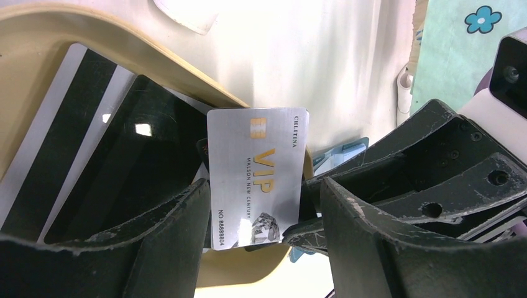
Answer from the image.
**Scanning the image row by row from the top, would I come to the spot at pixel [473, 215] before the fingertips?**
no

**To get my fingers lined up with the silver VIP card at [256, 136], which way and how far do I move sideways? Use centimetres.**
left by 0.4

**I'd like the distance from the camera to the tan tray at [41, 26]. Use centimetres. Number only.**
9.9

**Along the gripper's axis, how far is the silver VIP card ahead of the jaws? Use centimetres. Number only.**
1.7

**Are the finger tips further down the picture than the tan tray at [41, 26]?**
yes

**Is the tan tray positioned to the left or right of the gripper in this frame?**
left

